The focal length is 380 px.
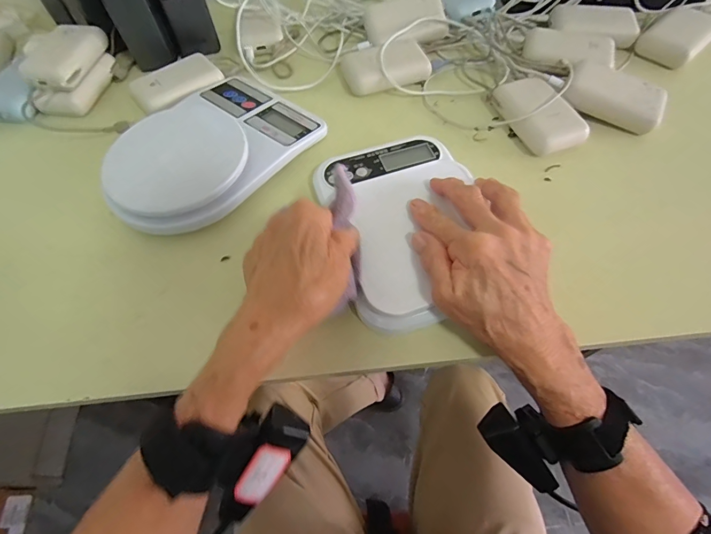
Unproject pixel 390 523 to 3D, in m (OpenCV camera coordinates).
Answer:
(0.047, 0.343, 0.508)

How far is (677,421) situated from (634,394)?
0.105 m

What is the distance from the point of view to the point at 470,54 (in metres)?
0.510

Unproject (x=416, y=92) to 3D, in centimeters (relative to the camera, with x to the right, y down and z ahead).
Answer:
(7.4, -21.3, 46.3)

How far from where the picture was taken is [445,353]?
12.16 inches

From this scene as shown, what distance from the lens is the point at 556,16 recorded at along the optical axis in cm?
51.0

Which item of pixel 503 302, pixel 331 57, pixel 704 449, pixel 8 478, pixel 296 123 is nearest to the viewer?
pixel 503 302

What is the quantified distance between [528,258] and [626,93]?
0.924 feet

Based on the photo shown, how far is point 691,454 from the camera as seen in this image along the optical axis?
3.008ft

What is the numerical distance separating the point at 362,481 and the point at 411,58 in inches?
35.28

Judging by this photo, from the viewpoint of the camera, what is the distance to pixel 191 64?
1.554 ft

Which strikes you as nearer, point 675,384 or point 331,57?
point 331,57

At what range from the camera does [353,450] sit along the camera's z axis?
37.32 inches

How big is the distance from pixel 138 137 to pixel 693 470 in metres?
1.305

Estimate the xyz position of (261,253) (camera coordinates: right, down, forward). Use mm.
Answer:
(-63, -9, 254)

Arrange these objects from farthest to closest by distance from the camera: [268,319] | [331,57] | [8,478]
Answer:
[8,478]
[331,57]
[268,319]

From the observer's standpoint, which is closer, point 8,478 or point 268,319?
point 268,319

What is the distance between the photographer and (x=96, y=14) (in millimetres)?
472

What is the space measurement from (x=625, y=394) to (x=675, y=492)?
34.71 inches

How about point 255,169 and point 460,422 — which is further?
point 460,422

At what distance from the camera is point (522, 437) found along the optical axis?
0.291m

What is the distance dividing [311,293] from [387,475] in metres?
0.855

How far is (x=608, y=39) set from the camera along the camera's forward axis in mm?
464
